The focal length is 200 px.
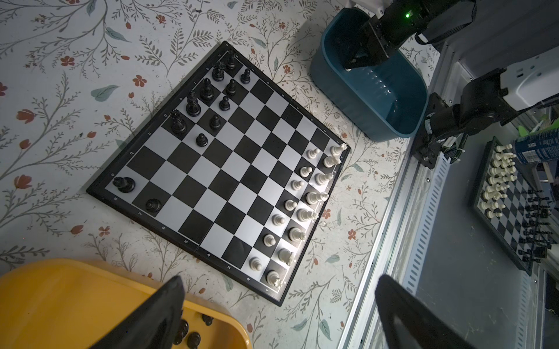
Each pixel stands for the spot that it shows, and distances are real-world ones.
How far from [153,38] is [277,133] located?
0.232 meters

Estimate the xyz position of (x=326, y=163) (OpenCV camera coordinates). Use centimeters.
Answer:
(8.3, -1.8, 34.6)

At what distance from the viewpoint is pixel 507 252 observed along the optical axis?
51.4cm

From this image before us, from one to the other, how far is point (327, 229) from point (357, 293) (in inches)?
4.65

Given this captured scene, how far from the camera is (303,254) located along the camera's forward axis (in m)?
0.314

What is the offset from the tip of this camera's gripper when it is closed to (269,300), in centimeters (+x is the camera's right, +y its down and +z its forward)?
(-1.3, 11.9, 18.7)

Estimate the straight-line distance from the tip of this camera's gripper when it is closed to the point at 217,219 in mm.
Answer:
199

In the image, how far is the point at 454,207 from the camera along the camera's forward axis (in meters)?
0.476

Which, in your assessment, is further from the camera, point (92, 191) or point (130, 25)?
point (130, 25)

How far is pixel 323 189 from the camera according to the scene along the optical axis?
0.340 meters

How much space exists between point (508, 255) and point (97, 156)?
2.965ft

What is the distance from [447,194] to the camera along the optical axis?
0.477m

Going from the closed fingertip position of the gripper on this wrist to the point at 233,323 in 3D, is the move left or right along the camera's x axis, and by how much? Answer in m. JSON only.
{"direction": "left", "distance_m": 0.049}

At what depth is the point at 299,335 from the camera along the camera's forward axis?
0.300 meters

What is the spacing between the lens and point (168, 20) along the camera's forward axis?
313 millimetres

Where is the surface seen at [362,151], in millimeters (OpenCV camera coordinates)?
(172, -45, 408)

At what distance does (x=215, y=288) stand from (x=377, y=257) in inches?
11.64

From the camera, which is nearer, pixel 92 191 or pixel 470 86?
pixel 92 191

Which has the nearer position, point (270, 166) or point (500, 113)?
point (270, 166)

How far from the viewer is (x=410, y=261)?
40.1 centimetres

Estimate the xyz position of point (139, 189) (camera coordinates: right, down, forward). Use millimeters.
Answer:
(-176, 18, 248)

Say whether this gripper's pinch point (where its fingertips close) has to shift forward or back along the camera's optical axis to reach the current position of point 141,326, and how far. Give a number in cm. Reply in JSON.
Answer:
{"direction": "back", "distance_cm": 2.8}

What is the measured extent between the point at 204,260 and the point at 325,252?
0.196 m

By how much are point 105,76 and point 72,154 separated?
107 mm

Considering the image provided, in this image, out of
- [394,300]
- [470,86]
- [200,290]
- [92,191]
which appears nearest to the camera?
[394,300]

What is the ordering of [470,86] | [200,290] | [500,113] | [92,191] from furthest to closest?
1. [470,86]
2. [500,113]
3. [200,290]
4. [92,191]

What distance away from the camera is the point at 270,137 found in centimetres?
32.2
